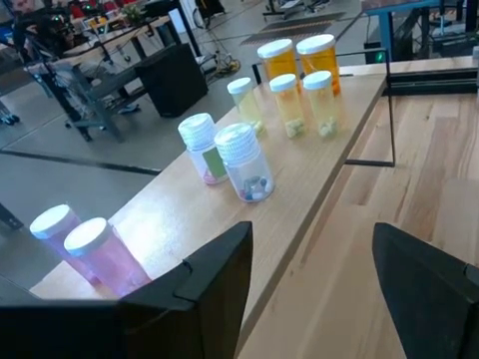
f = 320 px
If the photo were rotated 180 degrees, which side of the pink bottle at (93, 243) would the white cap at (319, 43) be on, right or left?
=> Left.
To grab the pink bottle at (93, 243) from the side while staying clear of the white cap at (319, 43), approach from its left or right side, camera's view?
=> Left.
Of the pink bottle at (93, 243) and the white cap at (319, 43), is the white cap at (319, 43) the one that isn't nearer the camera?
=> Yes.
